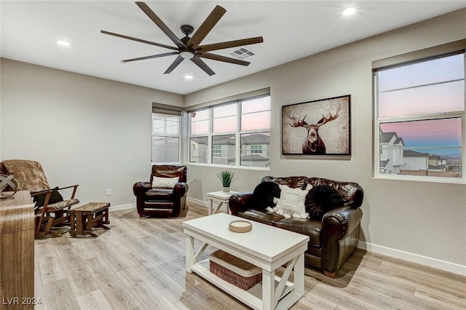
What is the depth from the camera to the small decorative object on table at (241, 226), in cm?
215.4
